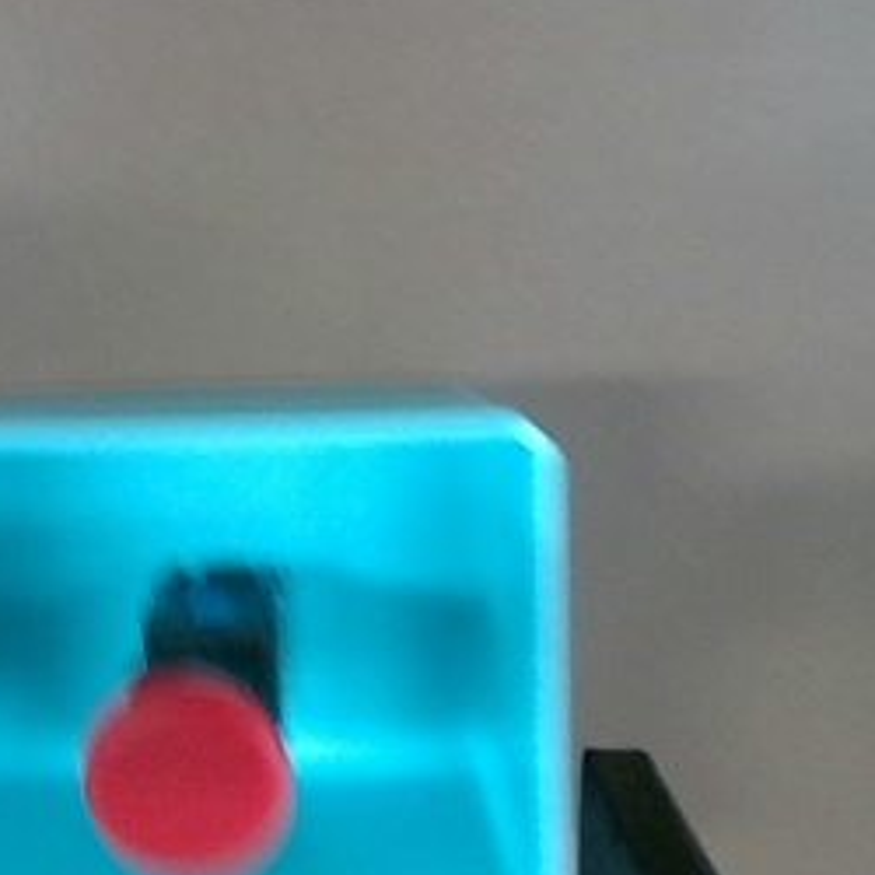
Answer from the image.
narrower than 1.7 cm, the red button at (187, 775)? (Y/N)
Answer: N
